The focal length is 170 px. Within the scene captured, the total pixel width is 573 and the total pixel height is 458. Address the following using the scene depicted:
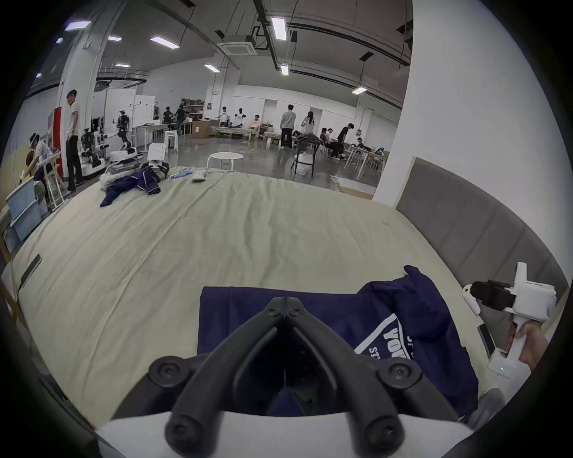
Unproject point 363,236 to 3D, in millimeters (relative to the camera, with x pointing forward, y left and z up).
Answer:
(590, -284, -23)

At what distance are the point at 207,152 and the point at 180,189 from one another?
3.752 metres

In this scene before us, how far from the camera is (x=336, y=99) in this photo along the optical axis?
21.000 ft

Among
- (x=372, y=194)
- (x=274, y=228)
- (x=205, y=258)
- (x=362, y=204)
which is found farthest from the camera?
(x=372, y=194)

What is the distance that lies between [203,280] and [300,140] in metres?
2.909

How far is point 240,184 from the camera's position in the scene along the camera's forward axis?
783 mm

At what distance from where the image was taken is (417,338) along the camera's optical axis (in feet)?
0.779

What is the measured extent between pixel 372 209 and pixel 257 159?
3310mm

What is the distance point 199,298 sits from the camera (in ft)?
0.908

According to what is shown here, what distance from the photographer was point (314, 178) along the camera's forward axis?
3.106 metres

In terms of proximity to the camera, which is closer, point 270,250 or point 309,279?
point 309,279

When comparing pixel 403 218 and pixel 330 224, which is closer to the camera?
pixel 330 224

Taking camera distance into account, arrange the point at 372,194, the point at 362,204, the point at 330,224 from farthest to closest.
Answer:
the point at 372,194 > the point at 362,204 > the point at 330,224

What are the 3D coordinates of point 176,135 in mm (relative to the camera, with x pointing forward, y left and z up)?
(3141, 2670, 2288)

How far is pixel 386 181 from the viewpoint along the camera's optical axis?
129.3 centimetres

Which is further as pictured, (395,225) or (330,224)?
(395,225)

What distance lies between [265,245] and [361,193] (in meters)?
2.821

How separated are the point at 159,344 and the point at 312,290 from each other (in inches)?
12.43

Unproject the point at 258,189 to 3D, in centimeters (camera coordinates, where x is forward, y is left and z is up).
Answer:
(76.1, 13.1, 18.7)

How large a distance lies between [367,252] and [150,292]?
1.940 ft

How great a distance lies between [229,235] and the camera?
44.7 centimetres

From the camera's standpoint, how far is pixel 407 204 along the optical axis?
0.896 metres

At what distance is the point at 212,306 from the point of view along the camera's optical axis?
0.837ft
